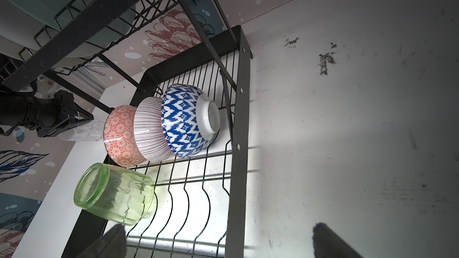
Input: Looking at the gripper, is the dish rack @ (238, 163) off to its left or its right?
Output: Right
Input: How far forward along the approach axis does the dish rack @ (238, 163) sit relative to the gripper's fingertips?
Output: 13.2 centimeters
